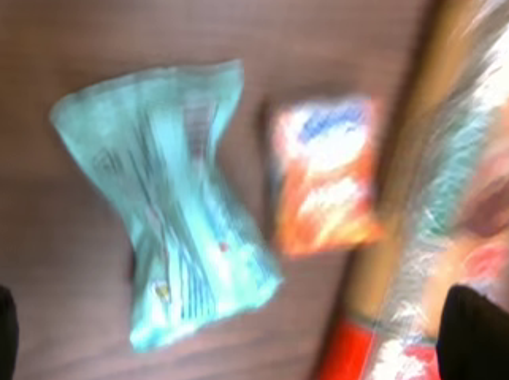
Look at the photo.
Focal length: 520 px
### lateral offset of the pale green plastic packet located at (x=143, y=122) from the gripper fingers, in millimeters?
Maybe 34 millimeters left.

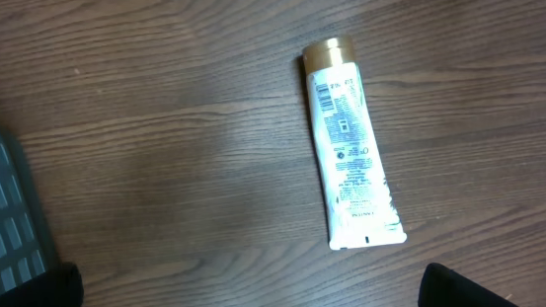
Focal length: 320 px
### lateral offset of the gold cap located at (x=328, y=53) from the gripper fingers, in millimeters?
Maybe 76 millimeters right.

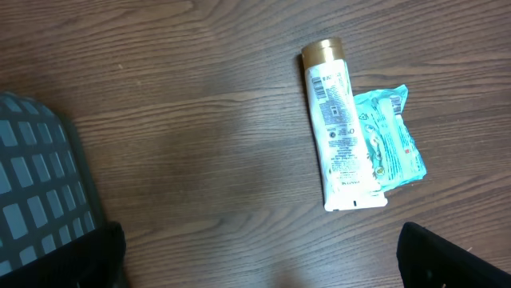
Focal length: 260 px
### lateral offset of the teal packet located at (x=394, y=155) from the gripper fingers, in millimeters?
Maybe 171 millimeters right.

